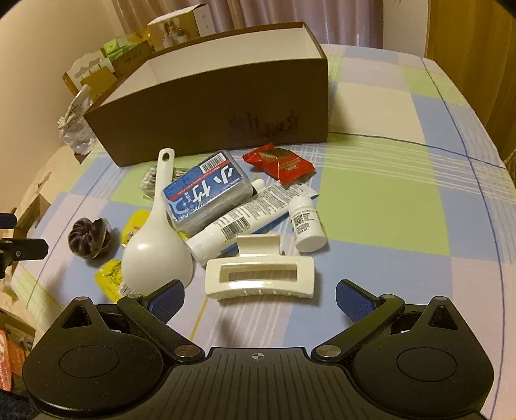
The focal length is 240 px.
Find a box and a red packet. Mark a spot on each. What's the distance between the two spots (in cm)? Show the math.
Box: at (248, 86), depth ≈ 23.7 cm
Red packet: at (283, 165), depth ≈ 25.1 cm
Gap in the image plane ≈ 9.8 cm
Depth gap = 25.1 - 23.7 = 1.4 cm
Straight-line distance = √(gap in the image plane² + depth gap²) = √(9.8² + 1.4²) = 9.9 cm
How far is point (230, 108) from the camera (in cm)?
26.3
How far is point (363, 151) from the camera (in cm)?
27.6
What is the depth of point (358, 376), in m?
0.045
